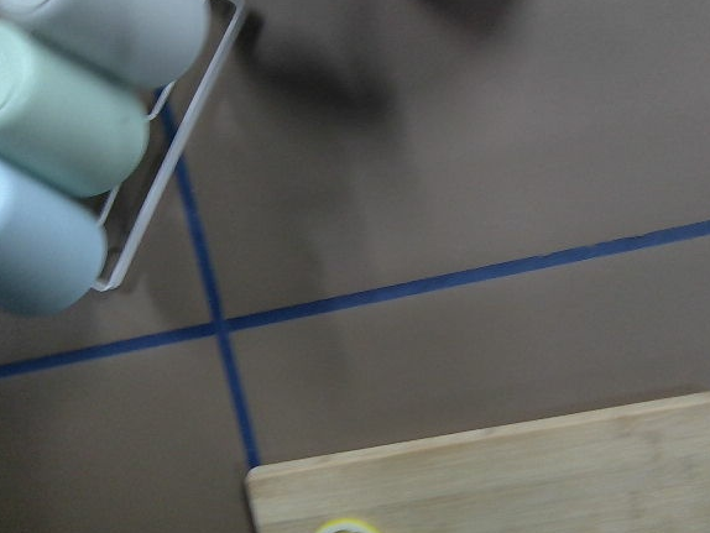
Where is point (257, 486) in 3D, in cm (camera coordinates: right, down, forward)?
(-6.8, 15.5, 40.8)

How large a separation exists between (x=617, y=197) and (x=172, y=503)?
0.388 meters

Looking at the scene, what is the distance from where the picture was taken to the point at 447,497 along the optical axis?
1.295 feet

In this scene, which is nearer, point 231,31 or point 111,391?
point 231,31

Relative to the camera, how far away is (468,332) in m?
0.401

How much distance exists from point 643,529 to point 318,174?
0.327 meters

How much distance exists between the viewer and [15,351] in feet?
1.435

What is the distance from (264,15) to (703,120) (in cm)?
30.6

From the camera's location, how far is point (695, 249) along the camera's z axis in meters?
0.382

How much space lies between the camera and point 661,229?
38.3cm

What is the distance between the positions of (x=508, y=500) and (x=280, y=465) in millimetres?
162

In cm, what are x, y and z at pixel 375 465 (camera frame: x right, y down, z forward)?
(1.4, 13.8, 39.8)

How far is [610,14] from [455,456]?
31.6 cm

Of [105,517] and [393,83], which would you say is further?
[105,517]

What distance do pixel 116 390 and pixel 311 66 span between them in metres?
0.275

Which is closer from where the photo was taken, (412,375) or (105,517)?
(412,375)

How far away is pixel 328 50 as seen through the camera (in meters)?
0.399

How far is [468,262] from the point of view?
398mm

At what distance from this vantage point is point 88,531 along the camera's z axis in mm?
439

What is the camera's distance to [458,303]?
401 millimetres

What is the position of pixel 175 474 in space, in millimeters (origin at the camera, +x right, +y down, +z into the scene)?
(-133, 154, 430)
